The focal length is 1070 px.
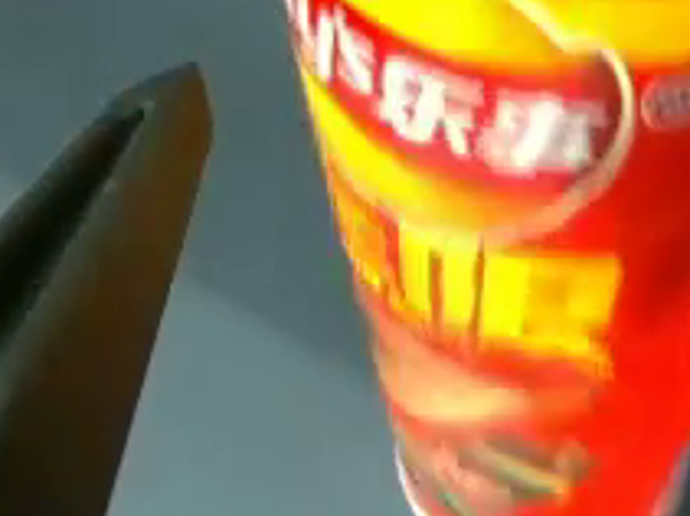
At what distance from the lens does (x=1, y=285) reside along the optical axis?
97 millimetres

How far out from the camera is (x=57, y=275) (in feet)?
0.319

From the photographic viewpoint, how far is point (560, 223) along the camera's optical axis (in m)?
0.108

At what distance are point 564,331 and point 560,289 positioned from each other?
0.011m

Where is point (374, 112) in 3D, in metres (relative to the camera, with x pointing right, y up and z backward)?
(0.003, 0.014, -0.105)

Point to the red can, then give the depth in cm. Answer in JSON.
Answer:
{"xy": [537, 207], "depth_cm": 10.6}

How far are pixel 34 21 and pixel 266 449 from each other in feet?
0.536

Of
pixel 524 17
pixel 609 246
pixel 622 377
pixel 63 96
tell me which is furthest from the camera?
pixel 63 96

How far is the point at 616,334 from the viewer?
5.10 inches

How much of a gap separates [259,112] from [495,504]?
0.512ft

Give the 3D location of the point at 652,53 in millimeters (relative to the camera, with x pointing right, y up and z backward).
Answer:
(25, 16, -84)

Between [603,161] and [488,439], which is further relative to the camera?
[488,439]

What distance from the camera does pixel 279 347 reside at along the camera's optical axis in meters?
0.274

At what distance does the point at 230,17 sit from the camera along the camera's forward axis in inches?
13.32

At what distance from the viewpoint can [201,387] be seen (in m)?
0.271

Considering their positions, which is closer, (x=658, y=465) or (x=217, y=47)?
(x=658, y=465)

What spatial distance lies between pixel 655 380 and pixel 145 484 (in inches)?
5.75

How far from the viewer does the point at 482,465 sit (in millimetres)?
178
